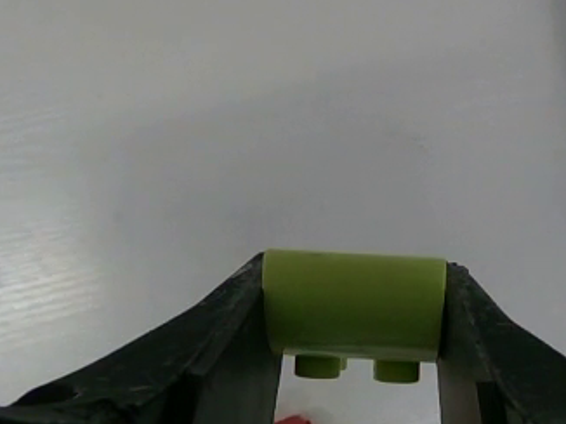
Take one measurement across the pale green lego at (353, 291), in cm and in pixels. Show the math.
Physical size ~ 2.1 cm
Endpoints: (350, 356), (355, 254)
Size in pixels = sqrt((355 - 350)**2 + (356 - 254)**2) = 102 px
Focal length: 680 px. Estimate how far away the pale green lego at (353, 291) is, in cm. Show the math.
Distance = focal length * physical size / size in pixels = 680 * 2.1 / 102 = 14.0 cm
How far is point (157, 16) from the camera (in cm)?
37.9
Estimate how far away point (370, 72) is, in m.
0.424
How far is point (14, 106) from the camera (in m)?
0.351
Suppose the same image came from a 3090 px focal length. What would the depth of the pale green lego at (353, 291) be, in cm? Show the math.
Distance = focal length * physical size / size in pixels = 3090 * 2.1 / 102 = 63.6 cm
